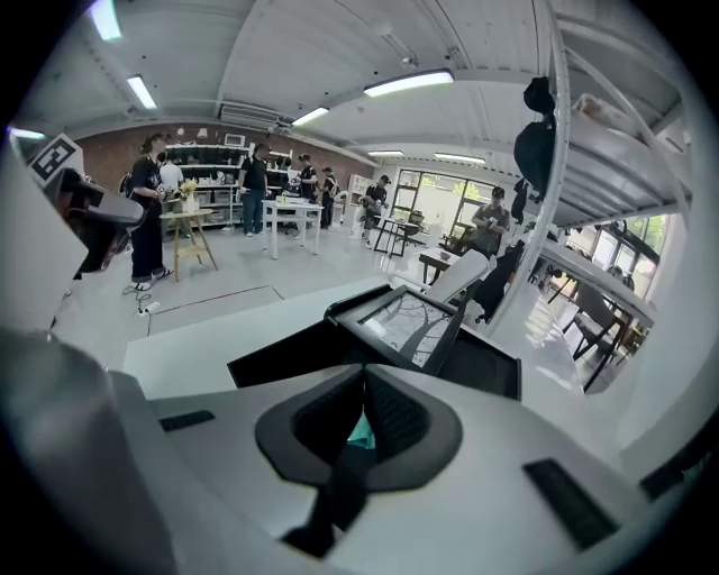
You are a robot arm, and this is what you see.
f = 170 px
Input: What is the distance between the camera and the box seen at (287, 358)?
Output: around 0.18 m
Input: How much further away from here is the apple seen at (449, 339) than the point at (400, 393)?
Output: can't see any apple
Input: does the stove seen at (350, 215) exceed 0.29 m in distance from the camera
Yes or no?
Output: not in this picture
